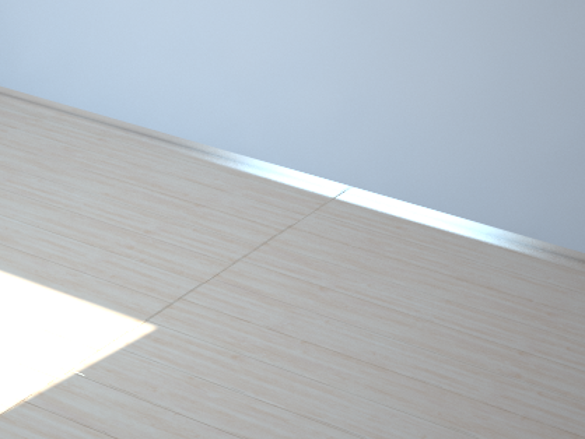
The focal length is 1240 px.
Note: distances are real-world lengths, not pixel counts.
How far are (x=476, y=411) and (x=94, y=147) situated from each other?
278 centimetres

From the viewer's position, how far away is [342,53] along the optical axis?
599cm

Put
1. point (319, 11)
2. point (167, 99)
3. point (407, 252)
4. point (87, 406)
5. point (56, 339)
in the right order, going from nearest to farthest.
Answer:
point (87, 406), point (56, 339), point (407, 252), point (319, 11), point (167, 99)

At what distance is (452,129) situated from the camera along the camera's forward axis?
586cm

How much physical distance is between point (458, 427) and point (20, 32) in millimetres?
3725

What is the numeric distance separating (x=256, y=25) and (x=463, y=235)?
1.45 m

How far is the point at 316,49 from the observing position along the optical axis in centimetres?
604

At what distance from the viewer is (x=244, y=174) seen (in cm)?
623

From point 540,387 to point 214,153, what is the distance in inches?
98.7

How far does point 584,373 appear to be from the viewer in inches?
184

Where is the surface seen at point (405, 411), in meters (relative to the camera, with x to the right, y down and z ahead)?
(0.38, 0.65, 4.21)

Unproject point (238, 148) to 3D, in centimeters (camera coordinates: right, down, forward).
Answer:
(-28, -36, 638)

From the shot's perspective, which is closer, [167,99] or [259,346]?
[259,346]

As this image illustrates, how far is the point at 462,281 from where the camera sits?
17.5 ft

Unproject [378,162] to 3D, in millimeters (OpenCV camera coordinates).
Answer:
(419, -277, 6069)

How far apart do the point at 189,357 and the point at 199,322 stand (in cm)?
28

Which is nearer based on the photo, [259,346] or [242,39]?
[259,346]

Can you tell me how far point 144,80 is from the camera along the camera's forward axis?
6.50 m

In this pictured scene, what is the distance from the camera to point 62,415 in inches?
152

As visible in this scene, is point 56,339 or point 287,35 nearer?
point 56,339

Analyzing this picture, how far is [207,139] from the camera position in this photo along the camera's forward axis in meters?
6.44

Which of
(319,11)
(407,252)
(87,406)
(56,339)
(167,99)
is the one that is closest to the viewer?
(87,406)

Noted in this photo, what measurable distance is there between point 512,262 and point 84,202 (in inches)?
76.7
